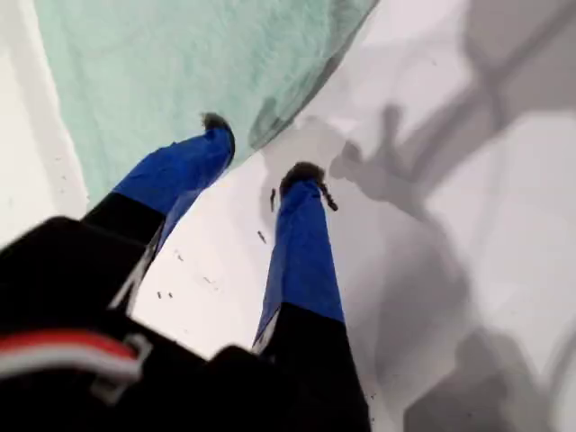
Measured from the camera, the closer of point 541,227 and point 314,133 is point 541,227.
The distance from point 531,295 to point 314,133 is 10.1 centimetres.
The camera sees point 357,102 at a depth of 17.3 centimetres.
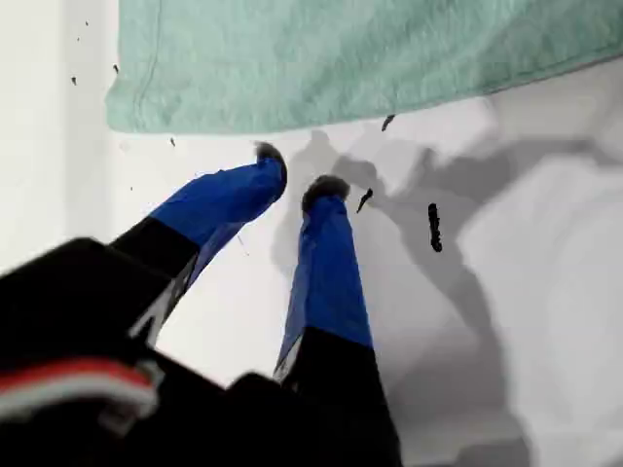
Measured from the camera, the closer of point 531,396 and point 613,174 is point 613,174.
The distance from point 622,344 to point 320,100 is 12.9 centimetres.
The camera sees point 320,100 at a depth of 17.9 centimetres.
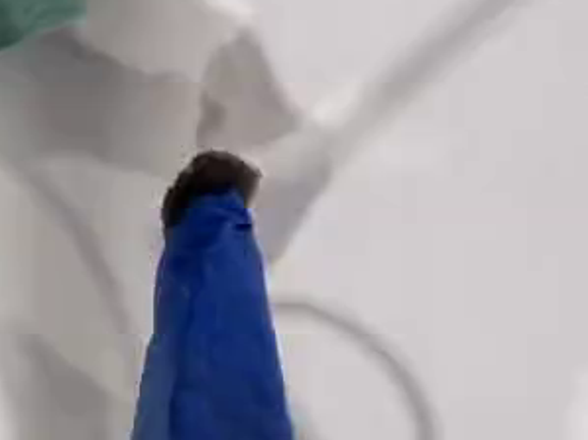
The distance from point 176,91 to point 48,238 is 5.2 centimetres.
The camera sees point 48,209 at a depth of 22.9 centimetres.
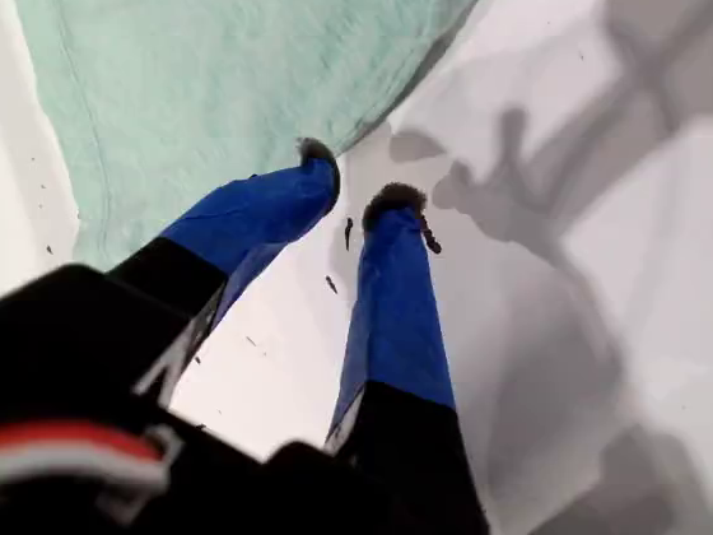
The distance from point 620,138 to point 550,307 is 4.8 centimetres.
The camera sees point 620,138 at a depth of 15.3 centimetres.
